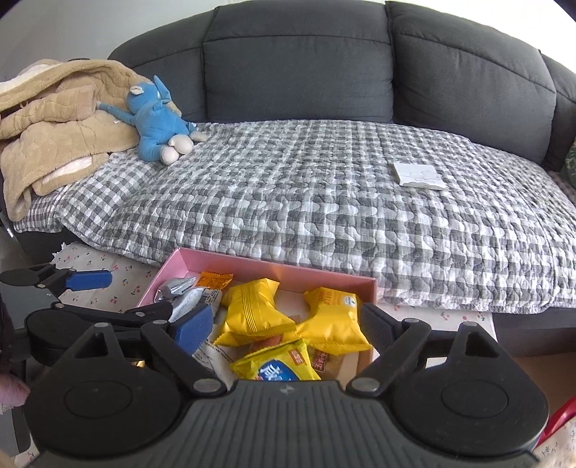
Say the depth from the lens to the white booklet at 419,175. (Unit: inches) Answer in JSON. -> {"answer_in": 15.1}
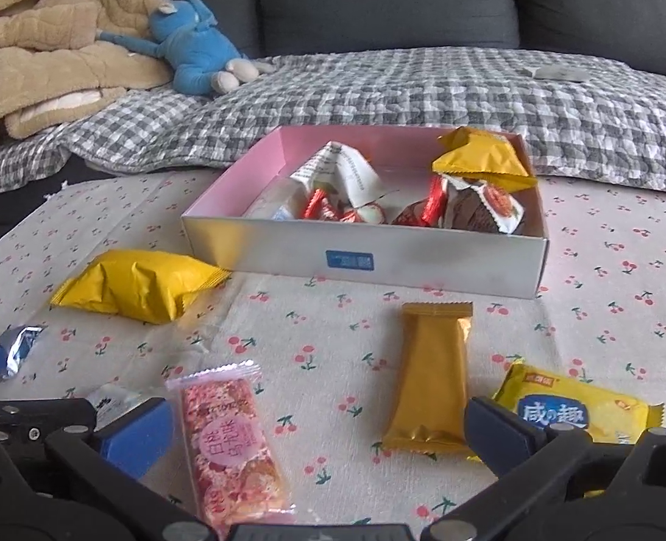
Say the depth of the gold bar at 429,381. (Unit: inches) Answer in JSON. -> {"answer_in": 8.4}
